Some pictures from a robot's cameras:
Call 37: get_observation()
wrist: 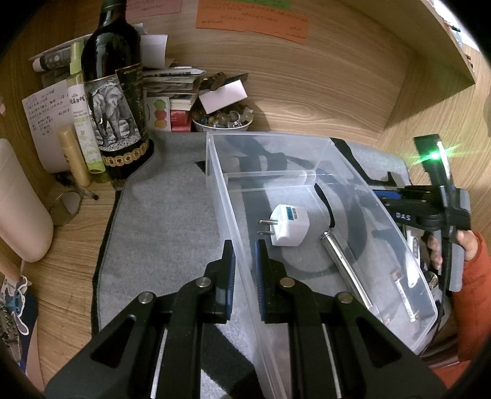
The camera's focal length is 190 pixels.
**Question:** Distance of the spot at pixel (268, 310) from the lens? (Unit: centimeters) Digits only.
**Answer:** 7

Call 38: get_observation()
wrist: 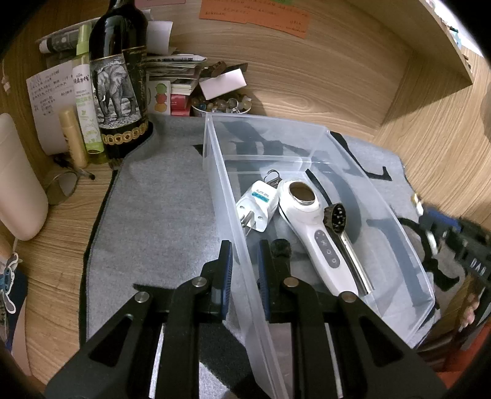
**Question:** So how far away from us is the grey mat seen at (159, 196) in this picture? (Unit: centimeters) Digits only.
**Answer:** 19

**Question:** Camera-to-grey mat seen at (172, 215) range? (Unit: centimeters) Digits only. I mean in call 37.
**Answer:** 20

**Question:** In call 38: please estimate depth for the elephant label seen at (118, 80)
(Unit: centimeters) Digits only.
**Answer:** 13

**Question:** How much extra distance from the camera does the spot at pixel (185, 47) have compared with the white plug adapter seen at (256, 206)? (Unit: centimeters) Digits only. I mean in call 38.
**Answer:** 9

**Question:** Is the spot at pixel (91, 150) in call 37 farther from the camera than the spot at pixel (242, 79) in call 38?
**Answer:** No.

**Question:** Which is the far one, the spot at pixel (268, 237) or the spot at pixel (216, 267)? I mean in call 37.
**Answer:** spot at pixel (268, 237)

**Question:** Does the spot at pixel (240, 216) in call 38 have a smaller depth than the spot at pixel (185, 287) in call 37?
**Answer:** No.

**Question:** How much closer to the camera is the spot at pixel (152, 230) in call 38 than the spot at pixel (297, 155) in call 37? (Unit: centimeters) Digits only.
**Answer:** 7

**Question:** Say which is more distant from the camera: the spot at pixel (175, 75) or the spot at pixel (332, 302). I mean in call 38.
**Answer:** spot at pixel (175, 75)

